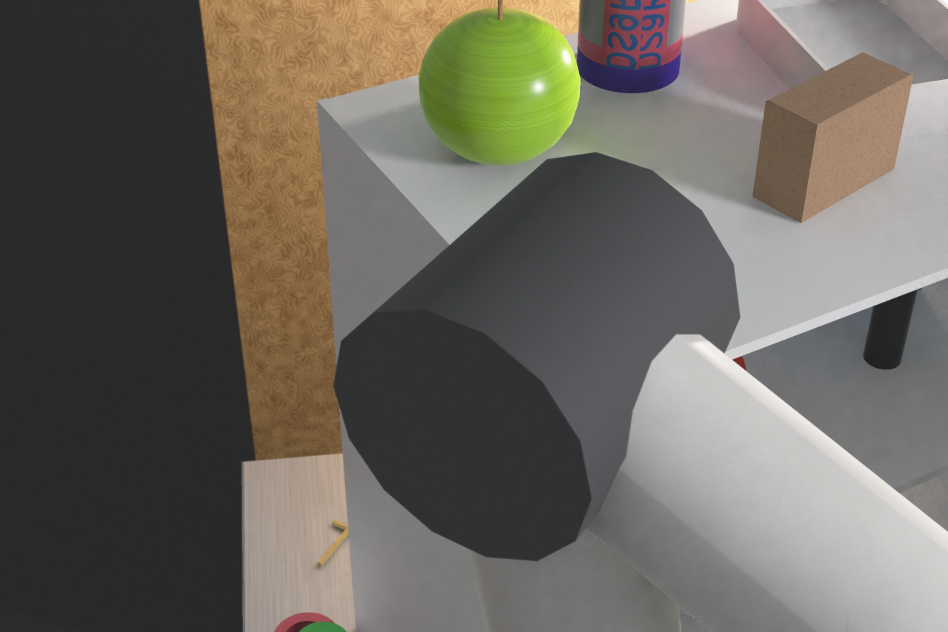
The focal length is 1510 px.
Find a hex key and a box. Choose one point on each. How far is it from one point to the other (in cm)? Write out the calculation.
Hex key: at (335, 543), depth ~ 116.5 cm
Box: at (831, 136), depth ~ 71.7 cm
Offset in the image plane ~ 38.1 cm
Depth offset = 116.5 - 71.7 = 44.8 cm
Straight-line distance = sqrt(offset in the image plane**2 + depth offset**2) = sqrt(38.1**2 + 44.8**2) = 58.8 cm
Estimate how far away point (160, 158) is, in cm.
288.3
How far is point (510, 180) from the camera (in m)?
0.769
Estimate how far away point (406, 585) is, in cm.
95.7
